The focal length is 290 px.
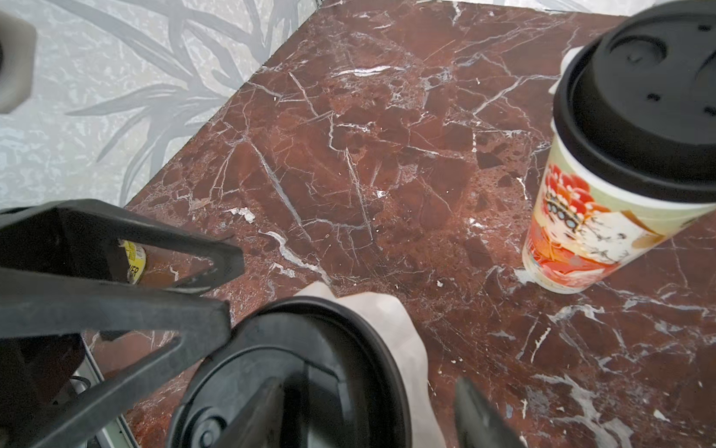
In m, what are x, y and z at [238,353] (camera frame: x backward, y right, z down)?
(-0.107, -0.043, 0.044)

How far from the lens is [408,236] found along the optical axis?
31.7cm

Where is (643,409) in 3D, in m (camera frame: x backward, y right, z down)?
(-0.203, 0.205, 0.124)

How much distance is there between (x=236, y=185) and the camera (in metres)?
0.432

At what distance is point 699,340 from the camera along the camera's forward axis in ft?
0.690

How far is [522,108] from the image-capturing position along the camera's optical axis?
13.80 inches

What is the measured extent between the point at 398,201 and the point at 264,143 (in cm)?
24.3

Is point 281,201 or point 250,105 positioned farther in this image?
point 250,105

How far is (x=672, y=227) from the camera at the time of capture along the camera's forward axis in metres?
0.134

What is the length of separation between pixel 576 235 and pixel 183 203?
483mm

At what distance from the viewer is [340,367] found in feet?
0.296

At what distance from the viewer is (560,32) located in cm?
38.9

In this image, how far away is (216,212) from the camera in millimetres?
418

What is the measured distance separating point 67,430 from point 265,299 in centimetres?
24.1

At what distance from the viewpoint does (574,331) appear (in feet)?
0.772

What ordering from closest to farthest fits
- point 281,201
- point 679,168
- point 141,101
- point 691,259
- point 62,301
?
1. point 62,301
2. point 679,168
3. point 691,259
4. point 281,201
5. point 141,101

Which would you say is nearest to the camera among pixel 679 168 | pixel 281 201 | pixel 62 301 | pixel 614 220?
pixel 62 301

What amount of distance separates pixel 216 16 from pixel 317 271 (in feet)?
1.649

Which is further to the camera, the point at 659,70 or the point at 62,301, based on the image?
the point at 659,70

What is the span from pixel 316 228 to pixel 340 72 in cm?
27.7

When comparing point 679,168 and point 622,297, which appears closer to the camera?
point 679,168

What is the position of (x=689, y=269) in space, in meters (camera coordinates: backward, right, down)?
(-0.231, 0.272, 0.035)

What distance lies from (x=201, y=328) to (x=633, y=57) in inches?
7.88
